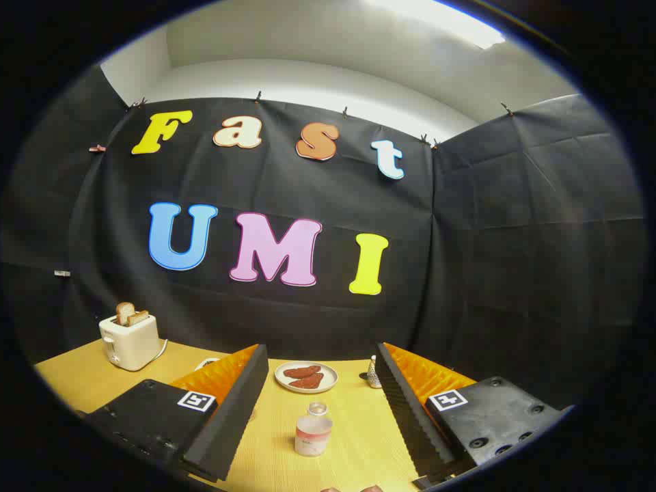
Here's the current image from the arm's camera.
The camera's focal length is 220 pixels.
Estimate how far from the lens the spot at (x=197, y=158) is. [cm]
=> 82.3
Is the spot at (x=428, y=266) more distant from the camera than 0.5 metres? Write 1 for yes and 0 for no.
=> 1
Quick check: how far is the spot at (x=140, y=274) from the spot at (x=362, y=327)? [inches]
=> 40.2
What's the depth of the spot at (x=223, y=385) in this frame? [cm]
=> 8.0
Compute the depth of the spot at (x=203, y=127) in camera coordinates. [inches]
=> 33.1
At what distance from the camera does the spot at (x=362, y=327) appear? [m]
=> 0.909
